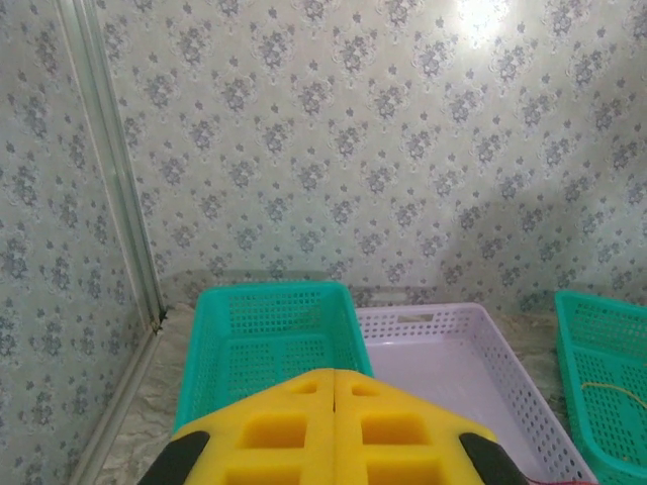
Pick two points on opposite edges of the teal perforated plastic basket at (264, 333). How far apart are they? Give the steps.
True size ≈ 27.1 cm
Edge pixels: (186, 361), (355, 314)
Size in the image = √((355 - 186)² + (361 - 314)²) = 175 px
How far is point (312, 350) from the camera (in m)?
0.722
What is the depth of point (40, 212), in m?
0.488
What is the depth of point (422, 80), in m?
0.589
